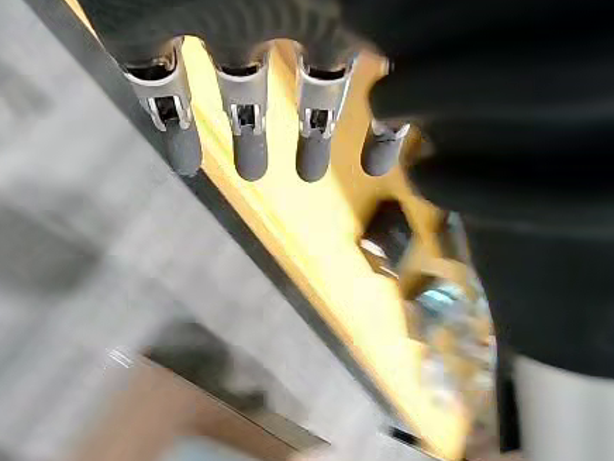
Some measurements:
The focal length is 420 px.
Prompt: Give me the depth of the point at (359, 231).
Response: About 72.3 cm from the camera.

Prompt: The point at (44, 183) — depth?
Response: 53.4 cm from the camera.

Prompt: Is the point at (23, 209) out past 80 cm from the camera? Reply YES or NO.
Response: NO

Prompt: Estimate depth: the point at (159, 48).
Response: That's 9.2 cm.

